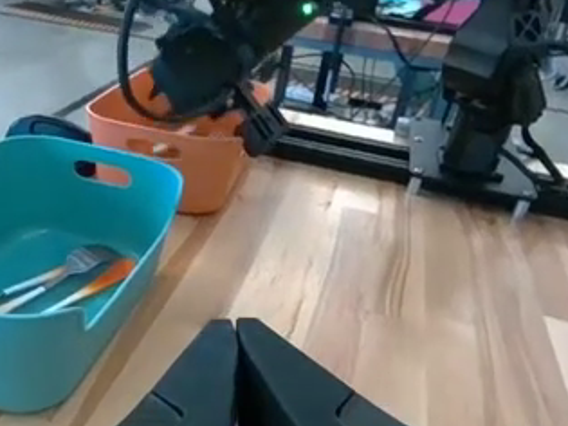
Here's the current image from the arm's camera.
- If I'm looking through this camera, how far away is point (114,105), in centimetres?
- 55.9 centimetres.
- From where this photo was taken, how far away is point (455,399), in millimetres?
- 373 millimetres.
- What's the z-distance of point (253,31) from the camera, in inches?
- 17.6 inches.
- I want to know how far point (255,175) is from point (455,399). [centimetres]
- 32.4 centimetres.
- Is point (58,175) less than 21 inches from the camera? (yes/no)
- Yes.
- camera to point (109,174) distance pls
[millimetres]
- 436 millimetres.
